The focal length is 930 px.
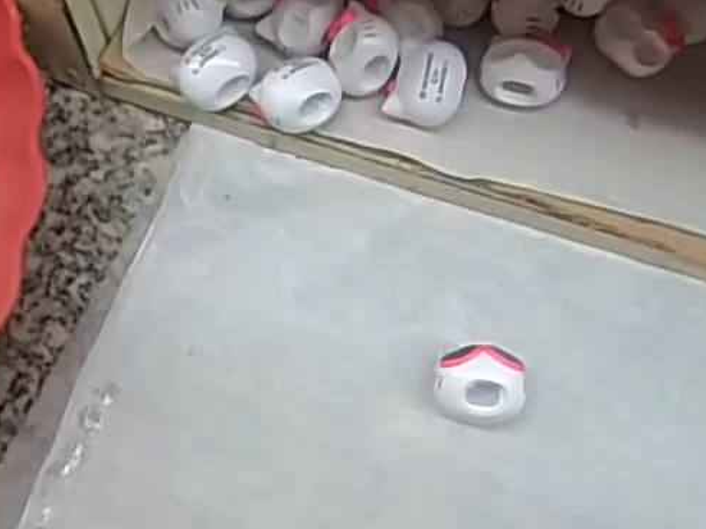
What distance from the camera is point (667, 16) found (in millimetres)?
294

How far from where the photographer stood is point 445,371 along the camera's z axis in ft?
0.88

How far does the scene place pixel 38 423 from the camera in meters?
0.28

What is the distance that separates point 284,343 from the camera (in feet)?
0.93

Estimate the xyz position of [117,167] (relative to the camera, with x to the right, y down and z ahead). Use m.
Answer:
(-0.079, -0.032, 0.308)

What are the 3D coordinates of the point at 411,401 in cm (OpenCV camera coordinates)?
(1.7, 4.0, 27.9)

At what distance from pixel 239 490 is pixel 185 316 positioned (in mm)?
54

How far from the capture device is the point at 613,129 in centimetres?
29.6

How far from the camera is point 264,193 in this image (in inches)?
11.80

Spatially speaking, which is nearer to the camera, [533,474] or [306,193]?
[533,474]

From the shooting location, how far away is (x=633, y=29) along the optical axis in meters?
0.29

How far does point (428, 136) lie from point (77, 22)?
113mm

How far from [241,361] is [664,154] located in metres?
0.14

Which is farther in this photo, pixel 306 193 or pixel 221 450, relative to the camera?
pixel 306 193

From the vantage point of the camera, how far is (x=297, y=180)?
0.30 meters

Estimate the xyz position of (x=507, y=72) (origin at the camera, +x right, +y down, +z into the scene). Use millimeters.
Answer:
(47, -58, 285)

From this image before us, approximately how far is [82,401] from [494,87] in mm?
156

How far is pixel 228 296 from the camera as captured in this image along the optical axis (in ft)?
0.94

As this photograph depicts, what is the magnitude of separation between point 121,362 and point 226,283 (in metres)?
0.04

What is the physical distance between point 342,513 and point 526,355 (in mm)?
72
